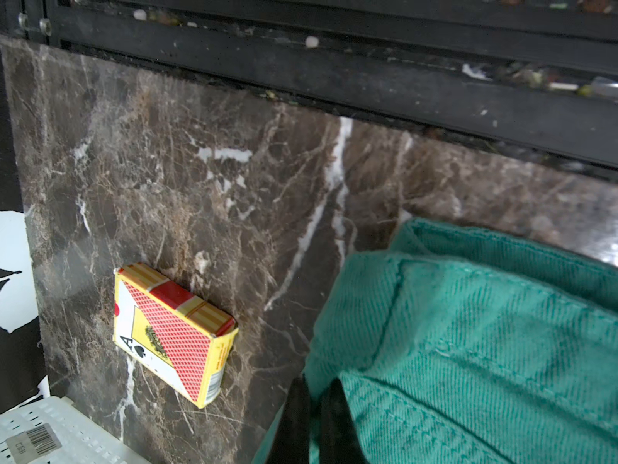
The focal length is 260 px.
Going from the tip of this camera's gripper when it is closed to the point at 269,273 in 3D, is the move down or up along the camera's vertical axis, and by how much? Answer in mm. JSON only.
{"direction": "up", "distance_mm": 27}

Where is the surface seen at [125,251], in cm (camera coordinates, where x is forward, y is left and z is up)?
(22.2, 15.6, -1.5)

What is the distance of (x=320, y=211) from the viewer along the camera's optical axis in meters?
0.14

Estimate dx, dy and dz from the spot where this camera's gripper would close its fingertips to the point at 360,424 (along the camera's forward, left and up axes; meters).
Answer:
(0.036, -0.024, -0.039)

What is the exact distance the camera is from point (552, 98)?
0.10 m

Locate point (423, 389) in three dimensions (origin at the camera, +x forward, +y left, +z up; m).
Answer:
(0.124, -0.055, -0.071)

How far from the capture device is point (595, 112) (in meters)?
0.10

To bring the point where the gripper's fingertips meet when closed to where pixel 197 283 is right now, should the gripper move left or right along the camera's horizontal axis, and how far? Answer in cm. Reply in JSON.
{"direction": "left", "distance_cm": 8.5}

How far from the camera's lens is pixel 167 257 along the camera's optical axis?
20.1 centimetres

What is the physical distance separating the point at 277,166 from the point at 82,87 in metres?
0.17

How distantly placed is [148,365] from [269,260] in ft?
0.45

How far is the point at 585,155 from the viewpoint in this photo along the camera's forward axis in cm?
10.2

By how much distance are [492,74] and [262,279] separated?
155mm

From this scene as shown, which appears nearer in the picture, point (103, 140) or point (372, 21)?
point (372, 21)

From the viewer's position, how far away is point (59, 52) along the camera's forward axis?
199 mm

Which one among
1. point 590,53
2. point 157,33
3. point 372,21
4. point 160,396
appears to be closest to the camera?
point 590,53

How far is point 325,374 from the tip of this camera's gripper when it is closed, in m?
0.006

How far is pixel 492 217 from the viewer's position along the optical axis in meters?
0.11

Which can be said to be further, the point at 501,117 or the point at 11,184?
the point at 11,184

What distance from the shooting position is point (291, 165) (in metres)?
0.14

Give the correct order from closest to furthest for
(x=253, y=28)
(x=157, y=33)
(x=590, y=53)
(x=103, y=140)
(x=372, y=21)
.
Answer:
(x=590, y=53)
(x=372, y=21)
(x=253, y=28)
(x=157, y=33)
(x=103, y=140)

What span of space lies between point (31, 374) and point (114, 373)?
0.503ft

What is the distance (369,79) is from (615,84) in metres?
0.10

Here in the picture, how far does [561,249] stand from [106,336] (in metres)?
0.37

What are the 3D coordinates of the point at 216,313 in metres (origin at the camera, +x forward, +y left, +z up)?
(0.186, 0.066, -0.054)

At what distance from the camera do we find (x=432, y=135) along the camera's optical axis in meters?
0.12
